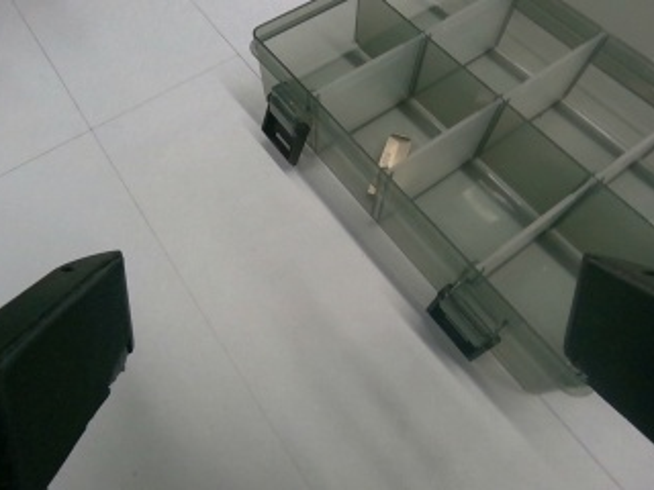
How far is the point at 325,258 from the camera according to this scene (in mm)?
201

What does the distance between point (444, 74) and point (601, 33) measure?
2.72 inches

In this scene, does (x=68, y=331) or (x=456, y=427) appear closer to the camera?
(x=68, y=331)

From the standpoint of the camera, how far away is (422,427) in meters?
0.172

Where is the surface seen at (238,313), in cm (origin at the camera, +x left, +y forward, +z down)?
(3.8, 19.0, 2.9)

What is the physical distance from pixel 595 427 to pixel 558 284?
0.057m

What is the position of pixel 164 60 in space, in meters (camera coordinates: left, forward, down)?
(0.094, 0.250, -0.107)

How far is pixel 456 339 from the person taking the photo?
0.581ft

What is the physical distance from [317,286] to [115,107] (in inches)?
5.93

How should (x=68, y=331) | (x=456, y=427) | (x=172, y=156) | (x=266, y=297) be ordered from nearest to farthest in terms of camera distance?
(x=68, y=331), (x=456, y=427), (x=266, y=297), (x=172, y=156)

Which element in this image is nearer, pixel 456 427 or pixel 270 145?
pixel 456 427

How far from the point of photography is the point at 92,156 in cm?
22.2

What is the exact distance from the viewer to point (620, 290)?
8.1 cm

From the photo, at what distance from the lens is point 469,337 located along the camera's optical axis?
0.543 feet

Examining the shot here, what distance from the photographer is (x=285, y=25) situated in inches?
8.24

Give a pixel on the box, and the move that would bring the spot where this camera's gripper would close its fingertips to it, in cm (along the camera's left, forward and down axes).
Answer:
(487, 131), offset (-6.8, 8.8, -5.7)

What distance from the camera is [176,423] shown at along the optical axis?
6.73 inches

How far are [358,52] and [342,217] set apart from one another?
0.105 m
